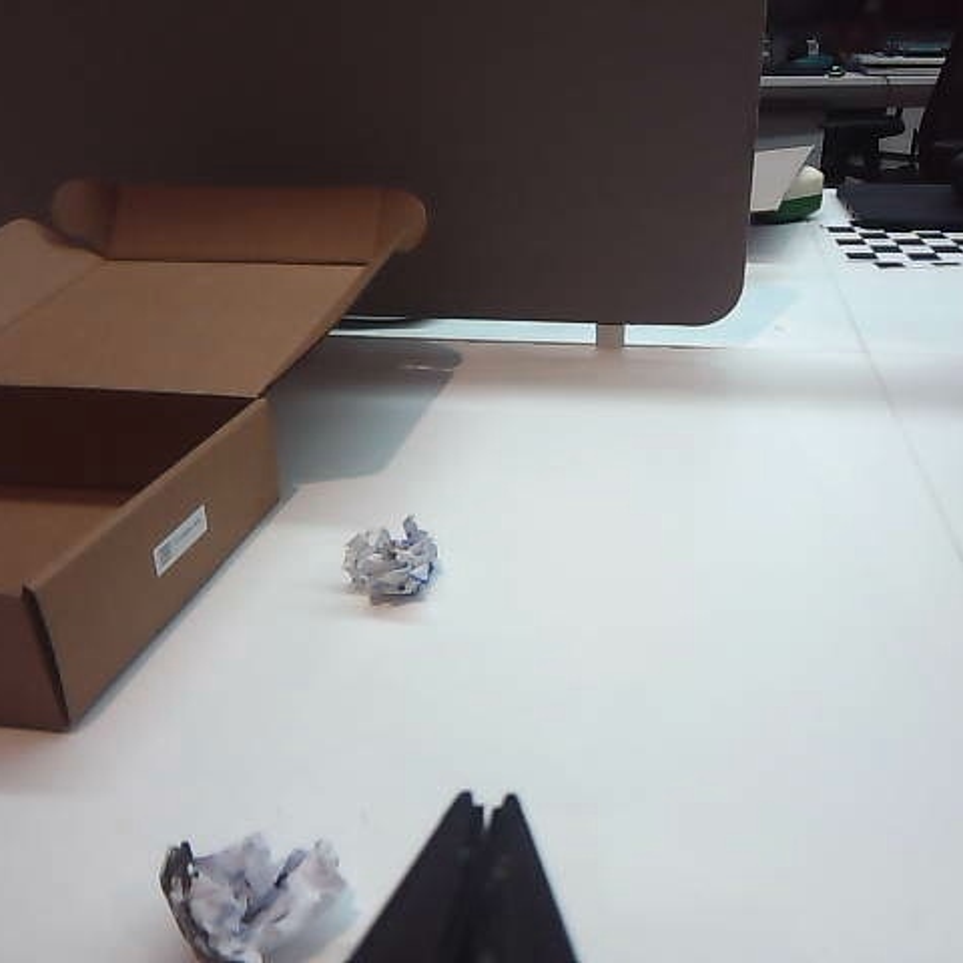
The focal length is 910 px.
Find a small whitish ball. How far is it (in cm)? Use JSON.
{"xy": [390, 560], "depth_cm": 40.9}
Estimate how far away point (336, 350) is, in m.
0.727
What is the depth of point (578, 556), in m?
0.449
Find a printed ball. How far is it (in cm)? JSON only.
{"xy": [257, 895], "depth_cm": 26.1}
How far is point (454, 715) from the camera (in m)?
0.349
